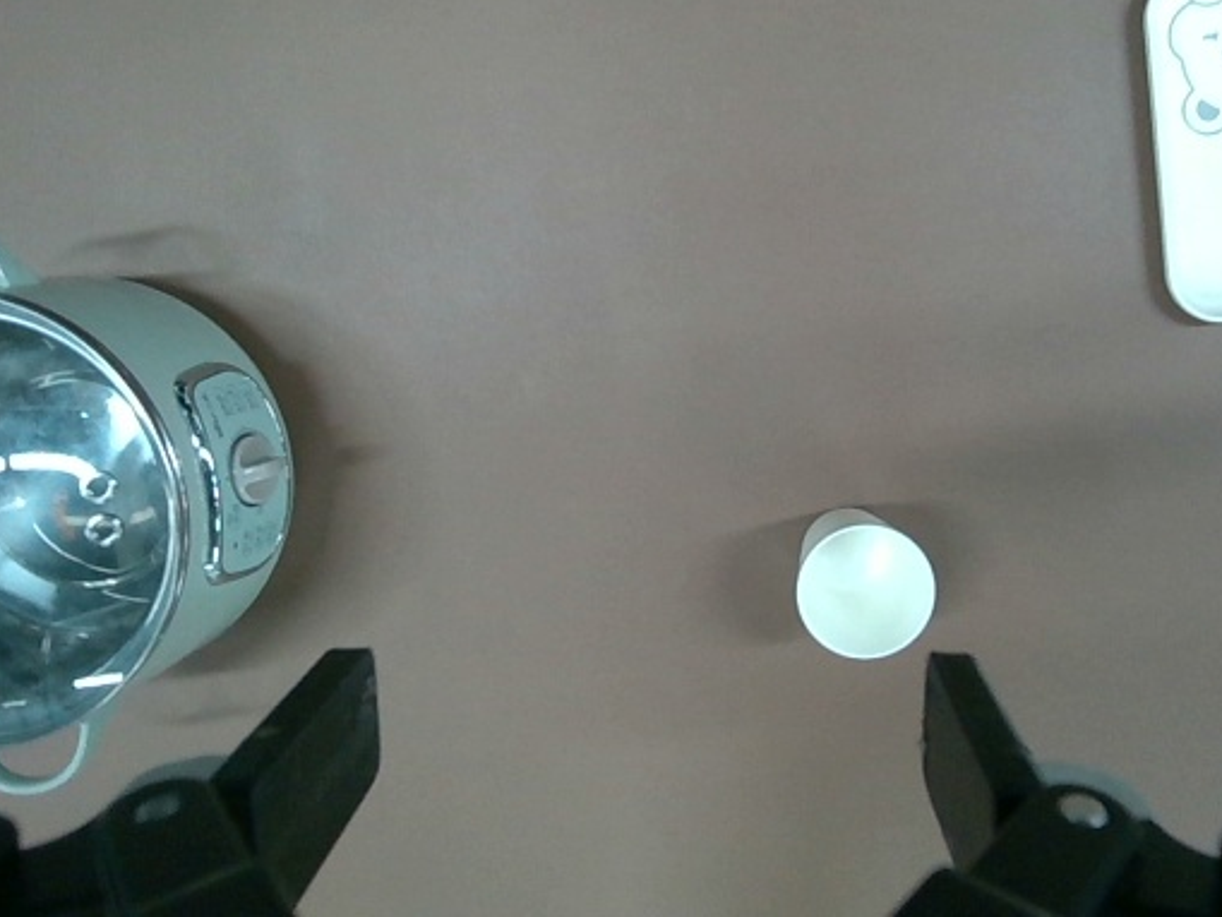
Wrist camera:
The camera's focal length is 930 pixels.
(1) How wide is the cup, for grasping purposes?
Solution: 7.5cm.
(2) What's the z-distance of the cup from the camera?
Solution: 51.5cm.
